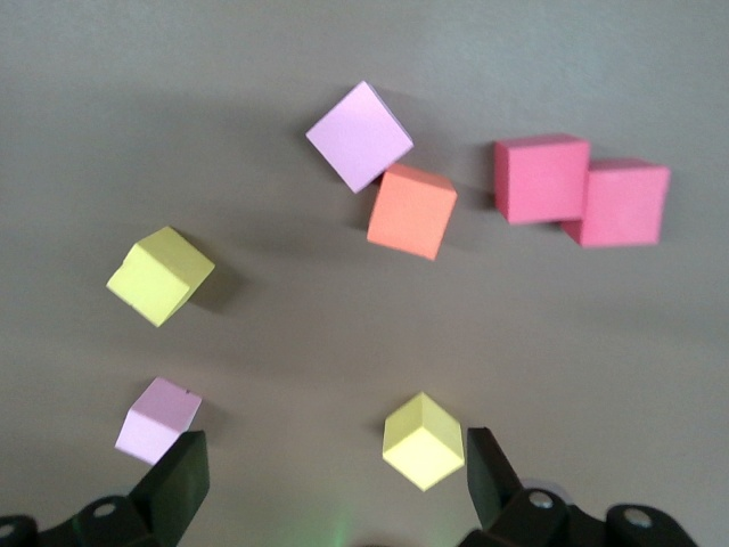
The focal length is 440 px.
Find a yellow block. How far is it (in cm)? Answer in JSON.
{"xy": [423, 439], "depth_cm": 45.0}
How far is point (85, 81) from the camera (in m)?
0.40
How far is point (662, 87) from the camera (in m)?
0.36
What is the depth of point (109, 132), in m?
0.42
